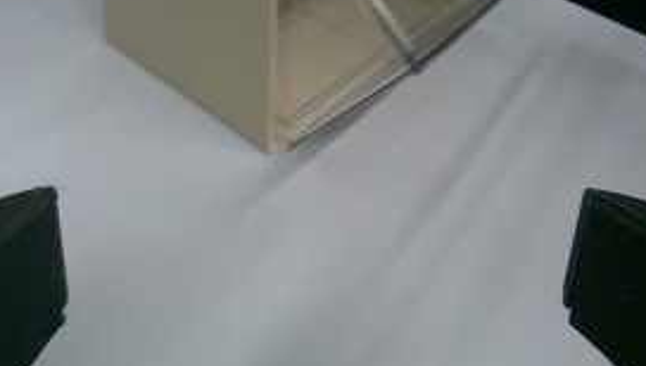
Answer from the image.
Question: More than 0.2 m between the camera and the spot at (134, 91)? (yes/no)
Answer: Yes

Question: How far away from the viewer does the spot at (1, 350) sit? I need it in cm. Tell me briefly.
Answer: The depth of the spot at (1, 350) is 6.7 cm.

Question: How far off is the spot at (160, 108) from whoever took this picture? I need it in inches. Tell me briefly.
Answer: Seen from the camera, the spot at (160, 108) lies at a depth of 10.5 in.

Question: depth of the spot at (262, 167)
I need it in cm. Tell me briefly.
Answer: The range from the camera to the spot at (262, 167) is 26.1 cm.

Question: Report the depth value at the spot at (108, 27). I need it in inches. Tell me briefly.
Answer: The estimated depth of the spot at (108, 27) from the camera is 11.2 in.

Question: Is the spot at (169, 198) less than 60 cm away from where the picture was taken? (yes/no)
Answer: Yes

